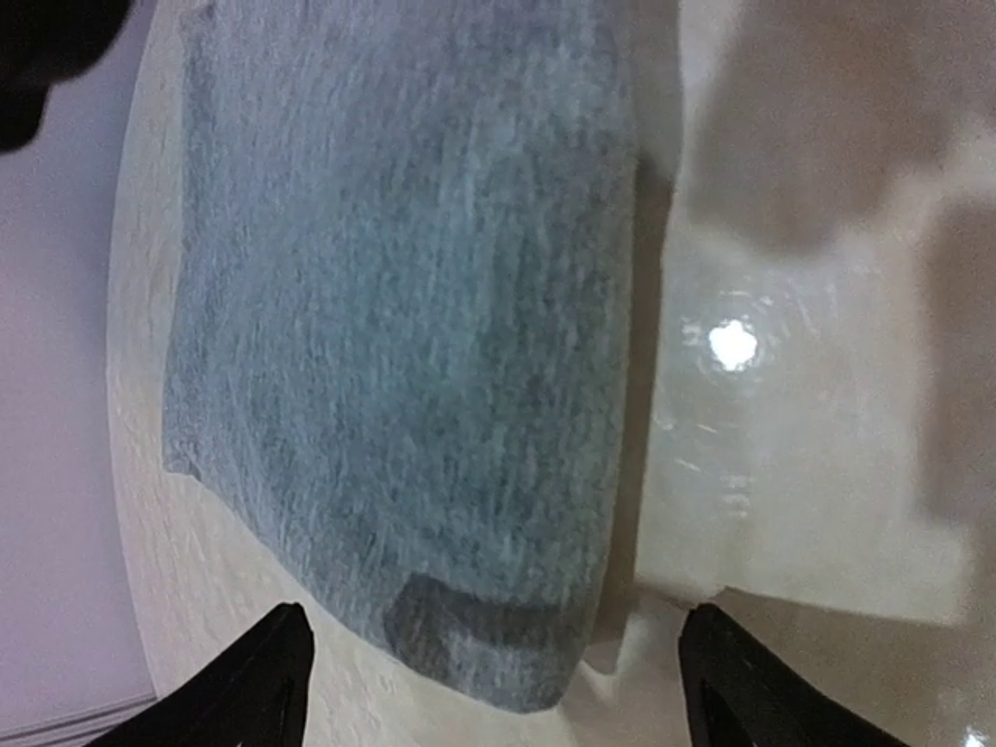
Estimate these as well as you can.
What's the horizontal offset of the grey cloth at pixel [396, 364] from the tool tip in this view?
Best guess: 1.1 inches to the left.
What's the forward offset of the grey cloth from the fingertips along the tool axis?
It's 2.7 inches.
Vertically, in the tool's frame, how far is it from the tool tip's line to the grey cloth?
Jog 1.0 inches up.
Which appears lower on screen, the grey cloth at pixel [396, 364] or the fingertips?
In the picture, the fingertips appear lower than the grey cloth at pixel [396, 364].
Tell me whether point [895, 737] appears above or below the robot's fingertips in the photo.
In the photo, point [895, 737] is below the robot's fingertips.
